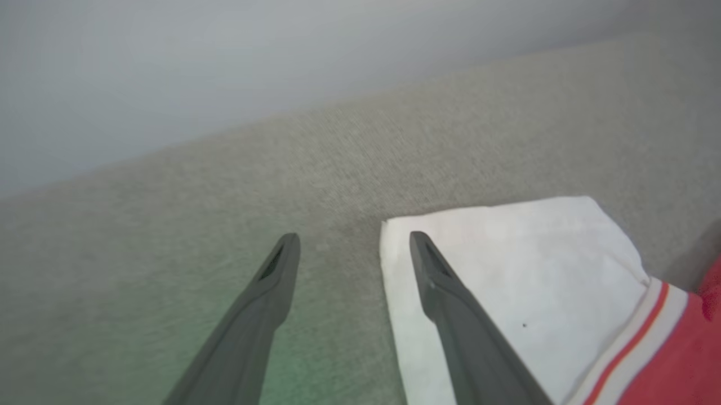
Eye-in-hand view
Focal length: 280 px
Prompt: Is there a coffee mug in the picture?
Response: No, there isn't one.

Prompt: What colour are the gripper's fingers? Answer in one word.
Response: Black

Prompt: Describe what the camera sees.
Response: Two dark gripper fingers reach in from the bottom edge over a plain grey surface. On the right lies a piece of white and red fabric with a striped band, and a paler grey area fills the top left.

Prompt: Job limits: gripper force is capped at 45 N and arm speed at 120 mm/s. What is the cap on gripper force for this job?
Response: 45 N

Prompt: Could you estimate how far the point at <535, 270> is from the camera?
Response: about 16.4 cm

